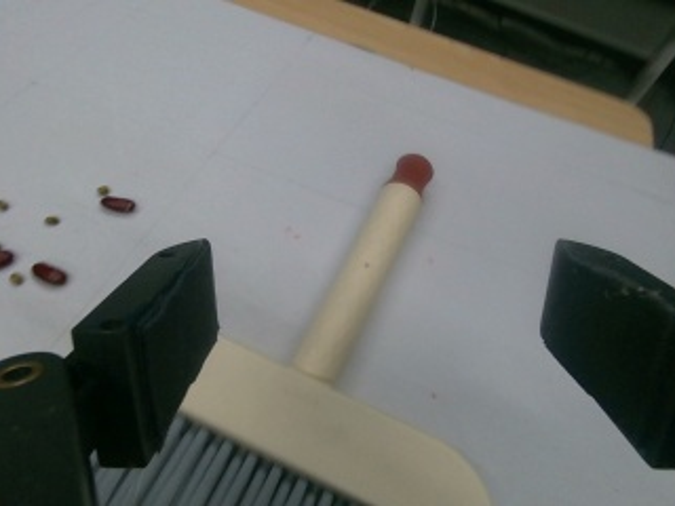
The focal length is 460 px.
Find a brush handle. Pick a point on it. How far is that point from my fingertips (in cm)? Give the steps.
Where the fingertips would meet: at (378, 288), depth ≈ 11.2 cm
Brush handle: at (332, 334), depth ≈ 20.4 cm
Forward = object depth - fingertip depth = 20.4 - 11.2 = 9.2 cm
Right of the fingertips ≈ -1.3 cm
Down from the fingertips ≈ 2.7 cm
Total distance = sqrt(forward^2 + right^2 + down^2) = sqrt(9.2^2 + (-1.3)^2 + 2.7^2) = 9.7 cm
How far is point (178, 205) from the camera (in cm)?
23.5
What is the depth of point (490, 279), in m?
0.241
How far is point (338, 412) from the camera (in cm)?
16.5
